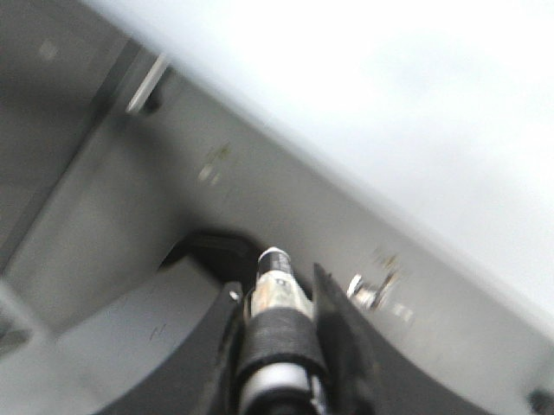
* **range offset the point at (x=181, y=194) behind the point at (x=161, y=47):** 68 cm
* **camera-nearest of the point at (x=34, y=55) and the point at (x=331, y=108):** The point at (x=331, y=108)
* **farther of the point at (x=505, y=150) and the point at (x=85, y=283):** The point at (x=85, y=283)
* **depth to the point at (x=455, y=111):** 30 cm
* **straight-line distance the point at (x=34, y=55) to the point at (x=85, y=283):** 61 cm
